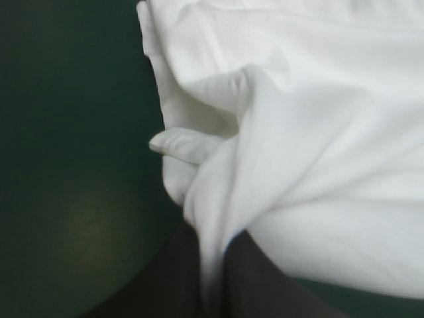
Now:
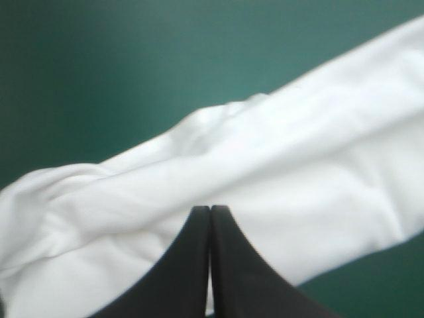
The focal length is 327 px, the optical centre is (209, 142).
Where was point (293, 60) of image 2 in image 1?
out of view
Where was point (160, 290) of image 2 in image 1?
on the gripper
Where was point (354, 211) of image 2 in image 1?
out of view
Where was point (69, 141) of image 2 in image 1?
out of view
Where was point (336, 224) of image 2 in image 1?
out of view
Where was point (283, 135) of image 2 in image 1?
out of view
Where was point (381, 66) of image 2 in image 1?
out of view
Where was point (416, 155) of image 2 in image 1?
out of view
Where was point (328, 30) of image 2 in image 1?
out of view
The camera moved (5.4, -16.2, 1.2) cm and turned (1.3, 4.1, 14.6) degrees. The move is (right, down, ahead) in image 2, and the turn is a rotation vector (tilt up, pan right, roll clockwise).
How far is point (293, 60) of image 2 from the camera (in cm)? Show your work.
Same point in image 1: out of view, so can't triangulate
Depth ~ 25.3 cm
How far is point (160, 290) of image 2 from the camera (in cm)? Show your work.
Same point in image 1: it moves with the camera, so can't triangulate
Depth ~ 6.7 cm
